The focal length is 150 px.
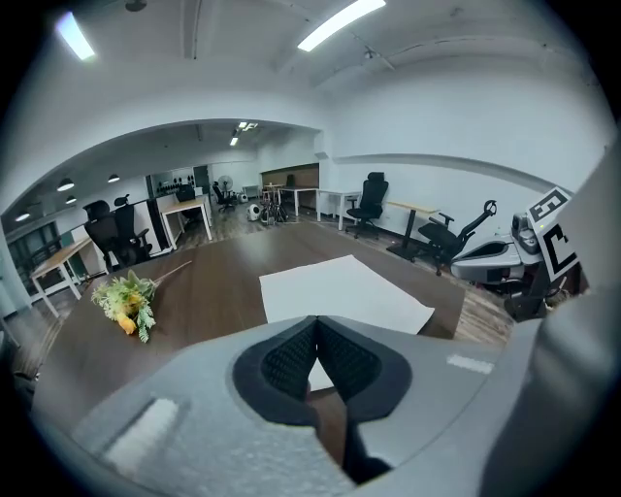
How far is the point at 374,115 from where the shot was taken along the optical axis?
1941 mm

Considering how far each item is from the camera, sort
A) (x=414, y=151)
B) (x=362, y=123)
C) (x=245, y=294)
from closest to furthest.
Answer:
(x=245, y=294) → (x=414, y=151) → (x=362, y=123)

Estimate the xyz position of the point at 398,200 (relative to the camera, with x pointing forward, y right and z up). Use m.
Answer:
(2.266, 1.463, 0.758)

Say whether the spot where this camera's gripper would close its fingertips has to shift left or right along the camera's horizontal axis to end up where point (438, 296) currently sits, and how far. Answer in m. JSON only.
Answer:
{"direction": "right", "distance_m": 0.303}

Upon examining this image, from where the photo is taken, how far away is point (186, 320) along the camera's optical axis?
235 mm

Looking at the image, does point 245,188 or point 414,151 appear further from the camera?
point 245,188

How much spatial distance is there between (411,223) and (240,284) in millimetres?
2172

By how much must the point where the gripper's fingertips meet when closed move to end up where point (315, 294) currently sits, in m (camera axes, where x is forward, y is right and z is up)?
(0.218, -0.002, -0.063)

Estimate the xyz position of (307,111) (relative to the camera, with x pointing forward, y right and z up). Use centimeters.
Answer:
(234.6, -12.3, 268.3)

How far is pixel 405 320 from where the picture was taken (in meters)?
0.244

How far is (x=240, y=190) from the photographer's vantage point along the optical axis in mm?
5145

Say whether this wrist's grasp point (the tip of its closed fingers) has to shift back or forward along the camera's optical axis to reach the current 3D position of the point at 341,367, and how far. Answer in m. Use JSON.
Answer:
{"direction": "back", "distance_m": 0.033}

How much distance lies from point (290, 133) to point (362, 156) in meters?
2.621

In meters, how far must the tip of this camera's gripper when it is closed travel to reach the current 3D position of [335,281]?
0.267

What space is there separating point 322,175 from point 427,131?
2.379 metres

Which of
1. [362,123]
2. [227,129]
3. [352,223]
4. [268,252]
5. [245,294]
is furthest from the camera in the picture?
[227,129]

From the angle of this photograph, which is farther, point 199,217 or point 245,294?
point 199,217

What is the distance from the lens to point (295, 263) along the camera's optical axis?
0.450 m

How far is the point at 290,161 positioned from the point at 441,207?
4146 mm

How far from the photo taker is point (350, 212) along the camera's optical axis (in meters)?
2.485

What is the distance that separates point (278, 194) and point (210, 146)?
3187 mm

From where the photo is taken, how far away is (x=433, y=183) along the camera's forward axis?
5.625 feet

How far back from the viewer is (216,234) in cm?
271.3

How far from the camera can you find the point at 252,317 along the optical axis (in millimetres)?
265

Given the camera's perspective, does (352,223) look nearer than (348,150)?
No

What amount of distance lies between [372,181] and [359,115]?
1.305 metres

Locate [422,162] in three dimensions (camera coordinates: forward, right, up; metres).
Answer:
(1.735, 1.643, 1.233)
